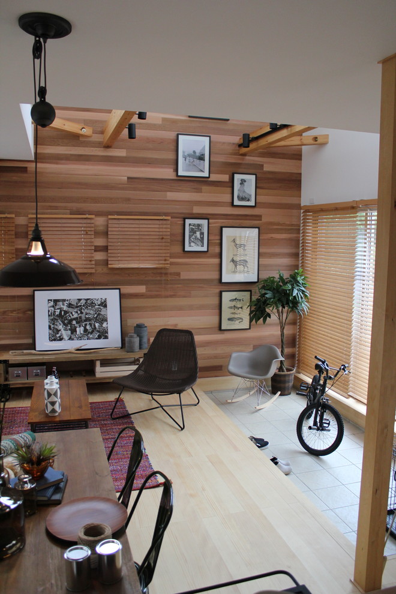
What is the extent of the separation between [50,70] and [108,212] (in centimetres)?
331

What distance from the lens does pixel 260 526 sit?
323 cm

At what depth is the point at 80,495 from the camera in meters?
2.16

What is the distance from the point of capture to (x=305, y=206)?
630 cm

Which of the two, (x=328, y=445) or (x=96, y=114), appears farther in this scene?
(x=96, y=114)

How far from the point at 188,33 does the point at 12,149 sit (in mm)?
3207

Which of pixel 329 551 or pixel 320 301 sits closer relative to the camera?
pixel 329 551

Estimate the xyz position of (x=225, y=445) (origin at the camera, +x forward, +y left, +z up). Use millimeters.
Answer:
(4504, -251, -1365)

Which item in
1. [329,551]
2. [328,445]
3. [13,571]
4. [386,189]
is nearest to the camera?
[13,571]

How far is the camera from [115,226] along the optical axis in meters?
5.78

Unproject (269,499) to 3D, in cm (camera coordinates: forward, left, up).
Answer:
(359, -53, -148)

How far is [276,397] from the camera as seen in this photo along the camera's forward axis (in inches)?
235

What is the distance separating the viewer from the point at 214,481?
3840mm

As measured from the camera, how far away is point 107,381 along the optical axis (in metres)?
6.00

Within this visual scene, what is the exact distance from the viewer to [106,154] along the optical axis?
569 centimetres

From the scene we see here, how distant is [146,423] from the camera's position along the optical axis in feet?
16.1

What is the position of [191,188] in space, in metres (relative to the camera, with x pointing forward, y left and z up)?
(6.04, 0.08, 1.33)

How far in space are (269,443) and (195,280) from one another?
2.29 metres

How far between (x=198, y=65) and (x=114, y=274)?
376 cm

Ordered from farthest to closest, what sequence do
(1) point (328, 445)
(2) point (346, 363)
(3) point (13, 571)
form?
(2) point (346, 363) → (1) point (328, 445) → (3) point (13, 571)

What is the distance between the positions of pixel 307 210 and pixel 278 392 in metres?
2.34

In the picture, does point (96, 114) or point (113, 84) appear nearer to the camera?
point (113, 84)

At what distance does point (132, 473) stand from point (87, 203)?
13.1ft
